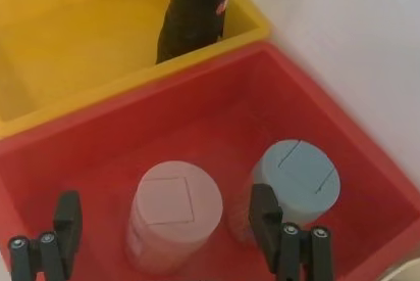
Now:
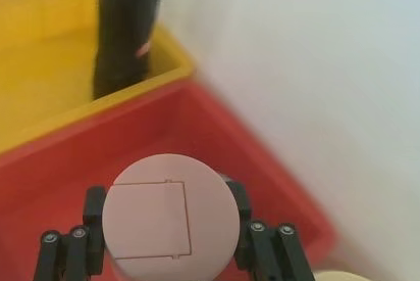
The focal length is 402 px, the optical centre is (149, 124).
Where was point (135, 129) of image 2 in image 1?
[206, 93]
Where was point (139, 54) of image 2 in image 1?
[219, 10]
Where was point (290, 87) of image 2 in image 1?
[392, 50]
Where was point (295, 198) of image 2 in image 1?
[388, 174]
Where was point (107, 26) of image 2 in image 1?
out of view
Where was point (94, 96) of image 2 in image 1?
[160, 57]
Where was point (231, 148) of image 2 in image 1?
[314, 117]
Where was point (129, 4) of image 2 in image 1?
out of view
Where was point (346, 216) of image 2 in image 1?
out of view
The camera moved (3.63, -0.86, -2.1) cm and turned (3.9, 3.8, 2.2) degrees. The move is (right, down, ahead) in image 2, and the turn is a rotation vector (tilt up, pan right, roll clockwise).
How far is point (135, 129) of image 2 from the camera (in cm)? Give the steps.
Match in image 1: (206, 93)
Lens distortion: small
Without the rotation = (206, 93) rotated by (-3.9, -3.8, -2.2) degrees = (178, 119)
Parallax in x = 178 - 135 = 43 px
Pixels from centre = 178 - 149 = 29 px
Depth = (focal length * move right - pixels from centre * move ahead) / parallax = (402 * 3.63 - 29 * (-2.1)) / 43 = (1459.26 - (-60.9)) / 43 = 1520.16 / 43 = 35.4 cm
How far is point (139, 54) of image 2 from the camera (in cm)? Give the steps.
Match in image 1: (219, 10)
Lens distortion: small
Without the rotation = (219, 10) rotated by (-3.9, -3.8, -2.2) degrees = (187, 38)
Parallax in x = 187 - 139 = 48 px
Pixels from centre = 187 - 149 = 38 px
Depth = (focal length * move right - pixels from centre * move ahead) / parallax = (402 * 3.63 - 38 * (-2.1)) / 48 = (1459.26 - (-79.8)) / 48 = 1539.06 / 48 = 32.1 cm
